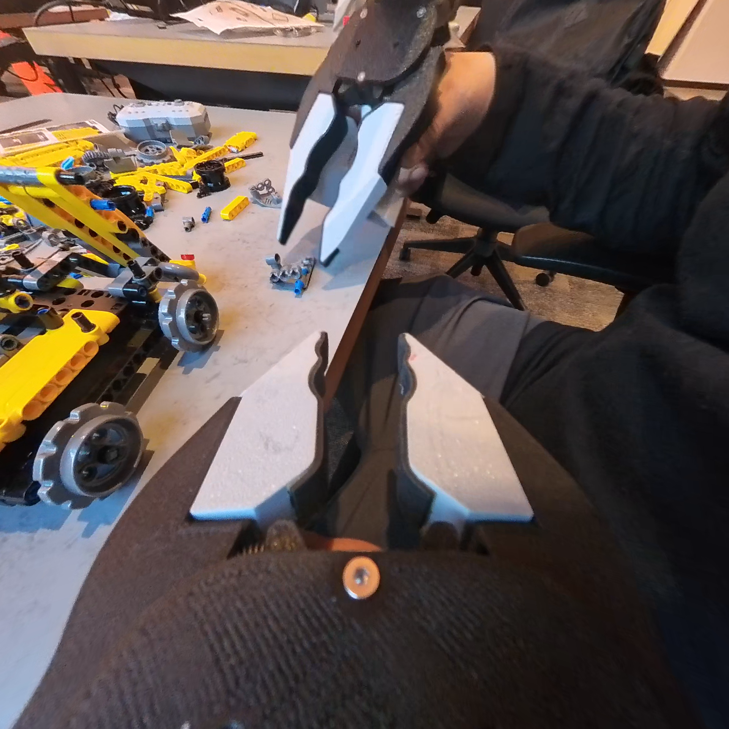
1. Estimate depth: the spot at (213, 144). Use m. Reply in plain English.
Seen from the camera, the spot at (213, 144) lies at a depth of 0.420 m.
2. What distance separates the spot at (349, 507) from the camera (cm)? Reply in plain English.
From where the picture was taken, the spot at (349, 507) is about 18.5 cm away.
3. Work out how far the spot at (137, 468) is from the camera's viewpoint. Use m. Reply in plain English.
The spot at (137, 468) sits 0.139 m from the camera.
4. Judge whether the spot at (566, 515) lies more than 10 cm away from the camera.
No
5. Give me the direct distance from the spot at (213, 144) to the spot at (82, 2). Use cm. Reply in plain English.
The estimated distance from the spot at (82, 2) to the spot at (213, 144) is 50.8 cm.
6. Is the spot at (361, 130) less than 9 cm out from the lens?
No
